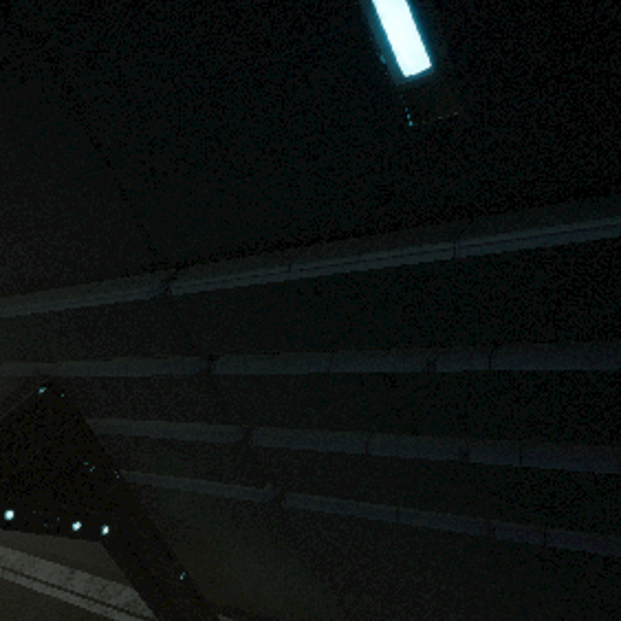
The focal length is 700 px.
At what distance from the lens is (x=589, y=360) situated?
4.89m

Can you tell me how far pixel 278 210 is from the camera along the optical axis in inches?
230

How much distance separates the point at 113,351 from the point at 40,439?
190cm

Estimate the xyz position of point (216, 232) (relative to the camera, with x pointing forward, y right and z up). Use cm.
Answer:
(636, -84, 65)

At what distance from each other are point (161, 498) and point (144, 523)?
0.68m

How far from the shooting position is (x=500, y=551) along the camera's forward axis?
250 inches

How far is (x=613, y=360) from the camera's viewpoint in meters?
4.79

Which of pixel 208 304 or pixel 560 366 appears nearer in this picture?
pixel 560 366

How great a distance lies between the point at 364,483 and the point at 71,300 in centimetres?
389

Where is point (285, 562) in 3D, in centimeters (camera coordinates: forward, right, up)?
(911, -35, -343)

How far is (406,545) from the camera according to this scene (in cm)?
707

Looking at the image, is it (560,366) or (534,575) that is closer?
(560,366)

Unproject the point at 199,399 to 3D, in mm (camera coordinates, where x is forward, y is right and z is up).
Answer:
(7599, -1227, -1013)

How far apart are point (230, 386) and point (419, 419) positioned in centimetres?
212

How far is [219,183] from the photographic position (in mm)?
6034

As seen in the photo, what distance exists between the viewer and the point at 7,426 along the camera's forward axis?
846 centimetres

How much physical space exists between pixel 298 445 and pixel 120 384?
251cm

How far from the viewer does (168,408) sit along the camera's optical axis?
8043 millimetres

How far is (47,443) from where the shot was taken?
884cm

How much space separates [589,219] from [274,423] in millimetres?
3762
